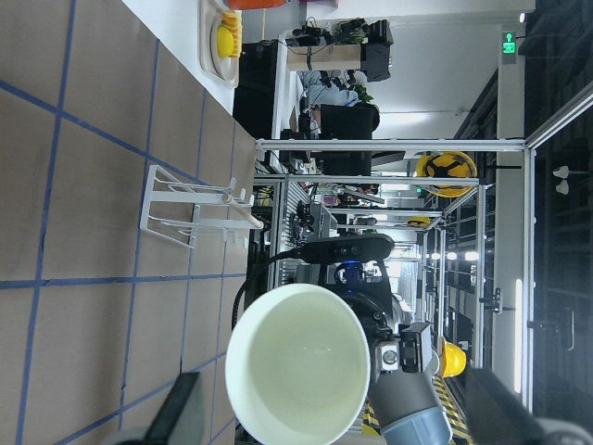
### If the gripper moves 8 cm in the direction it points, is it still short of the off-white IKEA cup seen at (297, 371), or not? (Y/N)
Y.

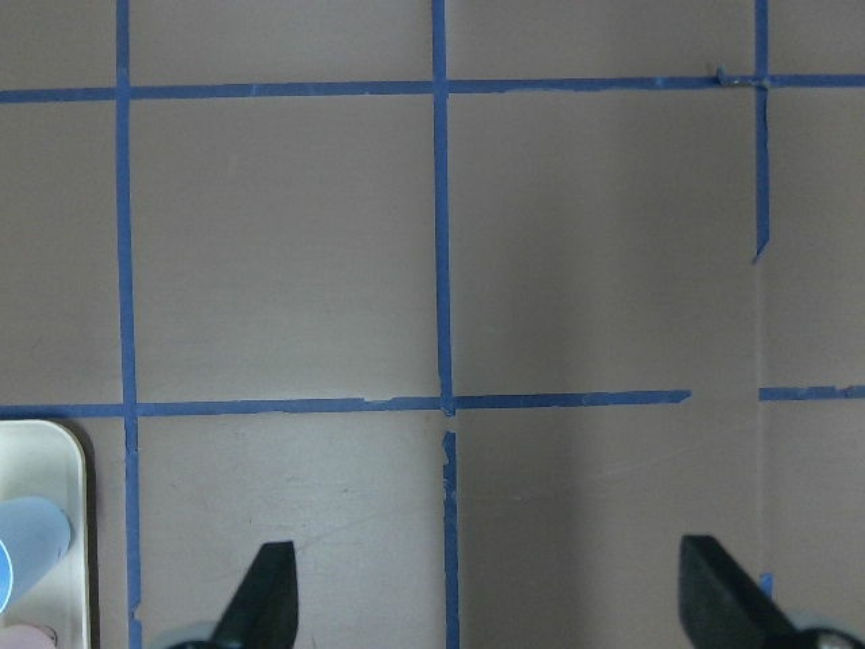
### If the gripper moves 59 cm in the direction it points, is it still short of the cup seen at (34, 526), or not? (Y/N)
N.

